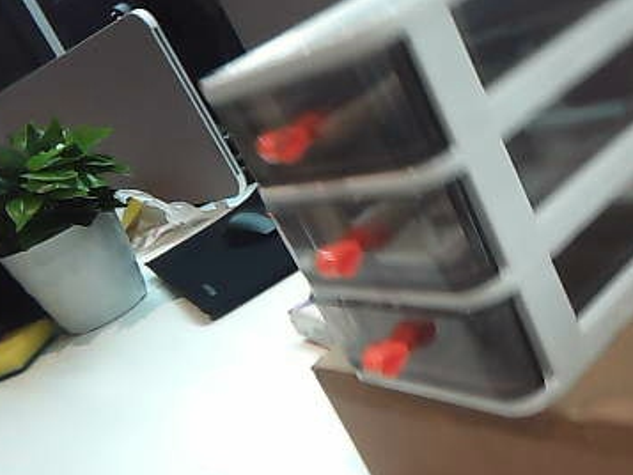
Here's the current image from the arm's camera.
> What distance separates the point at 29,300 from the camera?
117.3cm
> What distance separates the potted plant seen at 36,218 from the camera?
101.1cm
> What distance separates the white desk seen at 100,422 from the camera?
78.5cm
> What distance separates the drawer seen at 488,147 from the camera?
28.4cm
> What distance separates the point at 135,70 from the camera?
137.5cm
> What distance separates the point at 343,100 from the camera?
30.2cm
